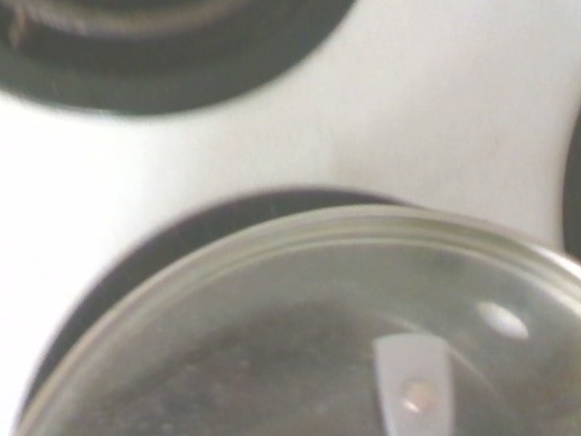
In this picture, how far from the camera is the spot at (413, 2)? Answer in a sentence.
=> It's 31.8 cm away.
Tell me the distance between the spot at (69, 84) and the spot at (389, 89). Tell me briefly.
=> About 11.2 cm apart.
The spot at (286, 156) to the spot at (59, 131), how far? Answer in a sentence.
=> They're about 7.8 cm apart.
